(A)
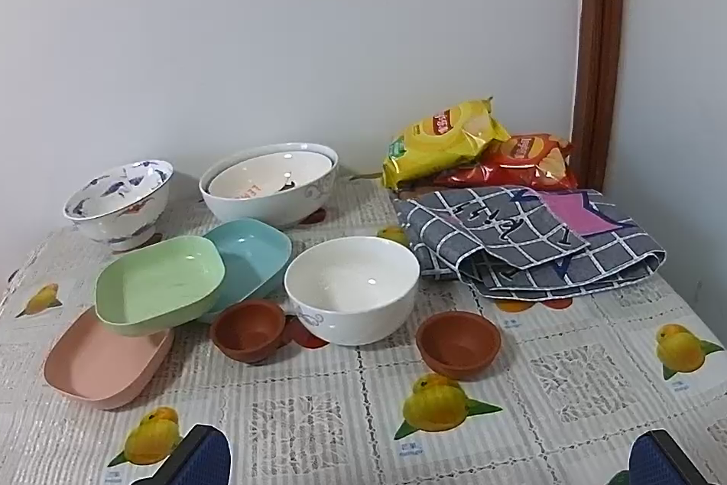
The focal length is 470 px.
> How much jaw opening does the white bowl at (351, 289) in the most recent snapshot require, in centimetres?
11.7 centimetres
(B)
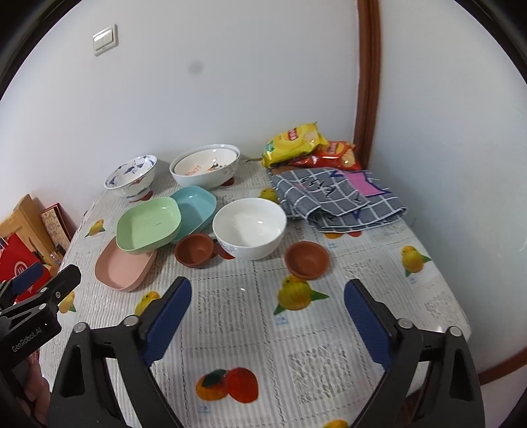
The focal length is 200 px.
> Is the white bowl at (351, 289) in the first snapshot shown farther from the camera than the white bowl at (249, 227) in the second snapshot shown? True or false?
true
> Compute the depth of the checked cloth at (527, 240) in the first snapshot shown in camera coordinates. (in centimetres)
51.9 centimetres
